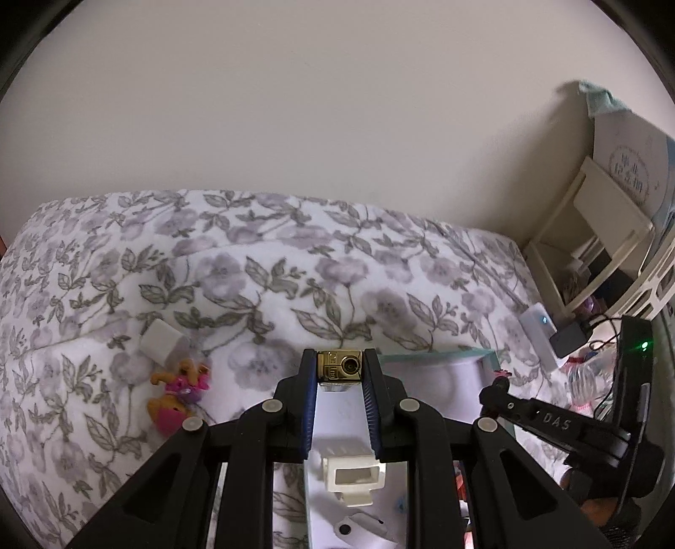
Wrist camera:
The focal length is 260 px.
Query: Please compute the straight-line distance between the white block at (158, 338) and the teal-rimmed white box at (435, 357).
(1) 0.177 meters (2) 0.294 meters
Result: 2
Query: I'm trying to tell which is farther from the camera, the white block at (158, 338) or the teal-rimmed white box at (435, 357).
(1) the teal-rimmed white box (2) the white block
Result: 1
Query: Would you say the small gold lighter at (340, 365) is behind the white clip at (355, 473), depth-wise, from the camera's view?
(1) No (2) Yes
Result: 1
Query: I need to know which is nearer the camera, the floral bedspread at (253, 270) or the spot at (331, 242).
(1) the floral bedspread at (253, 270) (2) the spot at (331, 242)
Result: 1
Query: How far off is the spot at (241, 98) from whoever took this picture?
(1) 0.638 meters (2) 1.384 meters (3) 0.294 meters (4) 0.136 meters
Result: 3
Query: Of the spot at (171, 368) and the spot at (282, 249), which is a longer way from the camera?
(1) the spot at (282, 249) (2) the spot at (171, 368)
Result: 1
